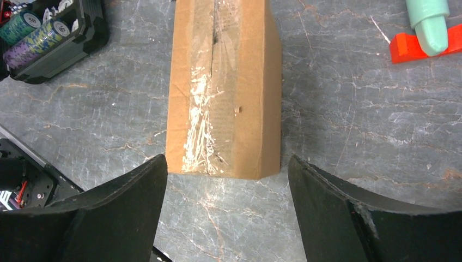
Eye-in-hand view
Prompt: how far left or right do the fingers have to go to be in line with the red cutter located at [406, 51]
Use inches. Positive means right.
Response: +7.6

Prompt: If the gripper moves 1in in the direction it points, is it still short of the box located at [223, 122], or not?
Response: Yes.

